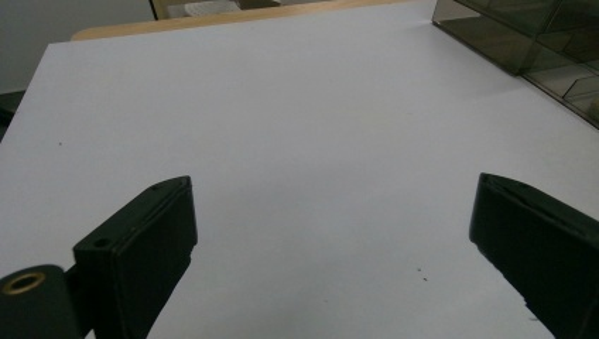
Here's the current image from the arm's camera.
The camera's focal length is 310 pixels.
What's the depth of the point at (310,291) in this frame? ~14.8 cm
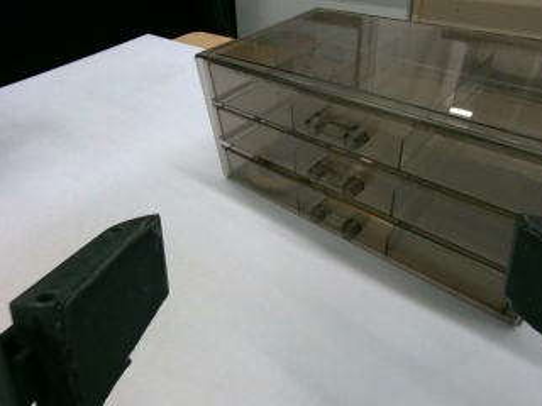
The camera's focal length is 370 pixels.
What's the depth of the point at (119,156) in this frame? ~36.6 cm
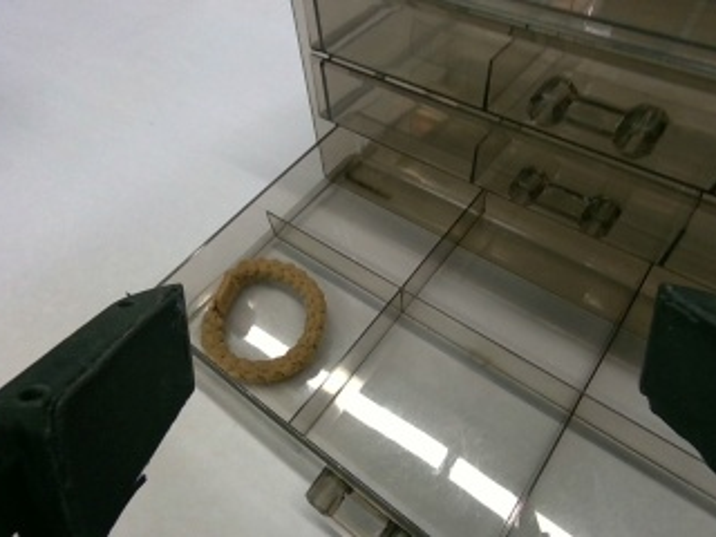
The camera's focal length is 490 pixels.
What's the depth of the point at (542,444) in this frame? ~16.4 cm
